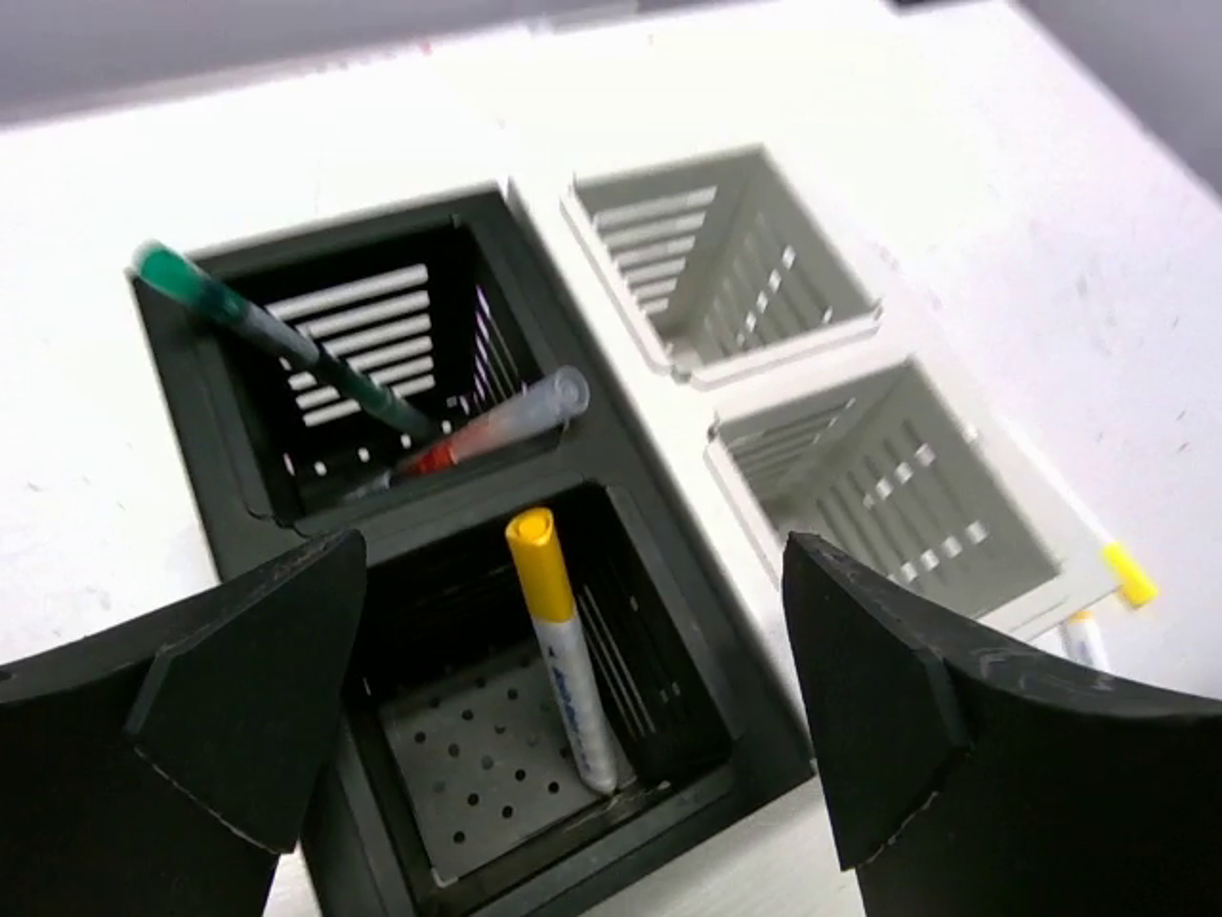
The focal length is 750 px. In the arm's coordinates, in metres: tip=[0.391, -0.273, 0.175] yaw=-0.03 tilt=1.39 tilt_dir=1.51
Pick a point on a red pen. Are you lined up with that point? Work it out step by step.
Red pen: at (485, 430)
Spot straight below the gripper: (534, 634)
Offset right in the image ~ -0.018 m
Offset up in the image ~ 0.045 m
Image right, in the arm's axes = (cos(yaw), sin(yaw)) = (cos(-0.03), sin(-0.03)) = (1.000, -0.030)
Image up, in the arm's axes = (-sin(yaw), cos(yaw)) = (0.030, 1.000)
Move = offset right * image right + offset up * image up = -0.018 * (1.000, -0.030) + 0.045 * (0.030, 1.000) = (-0.017, 0.046) m
Goal = tip + move = (0.391, -0.273) + (-0.017, 0.046) = (0.374, -0.227) m
Length of the move = sqrt((-0.017)**2 + 0.046**2) = 0.049 m
Lined up (within 0.02 m)? 0.049 >= 0.02, so no
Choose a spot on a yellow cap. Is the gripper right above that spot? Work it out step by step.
Yellow cap: at (541, 572)
Spot straight below the gripper: (534, 634)
Offset right in the image ~ -0.001 m
Offset up in the image ~ 0.010 m
Image right, in the arm's axes = (cos(yaw), sin(yaw)) = (cos(-0.03), sin(-0.03)) = (1.000, -0.030)
Image up, in the arm's axes = (-sin(yaw), cos(yaw)) = (0.030, 1.000)
Move = offset right * image right + offset up * image up = -0.001 * (1.000, -0.030) + 0.010 * (0.030, 1.000) = (-0.001, 0.010) m
Goal = tip + move = (0.391, -0.273) + (-0.001, 0.010) = (0.390, -0.263) m
Length of the move = sqrt((-0.001)**2 + 0.010**2) = 0.010 m
Lined up (within 0.02 m)? 0.010 < 0.02, so yes
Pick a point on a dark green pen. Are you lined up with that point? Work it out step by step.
Dark green pen: at (270, 335)
Spot straight below the gripper: (534, 634)
Offset right in the image ~ -0.079 m
Offset up in the image ~ 0.073 m
Image right, in the arm's axes = (cos(yaw), sin(yaw)) = (cos(-0.03), sin(-0.03)) = (1.000, -0.030)
Image up, in the arm's axes = (-sin(yaw), cos(yaw)) = (0.030, 1.000)
Move = offset right * image right + offset up * image up = -0.079 * (1.000, -0.030) + 0.073 * (0.030, 1.000) = (-0.077, 0.075) m
Goal = tip + move = (0.391, -0.273) + (-0.077, 0.075) = (0.314, -0.198) m
Length of the move = sqrt((-0.077)**2 + 0.075**2) = 0.107 m
Lined up (within 0.02 m)? 0.107 >= 0.02, so no
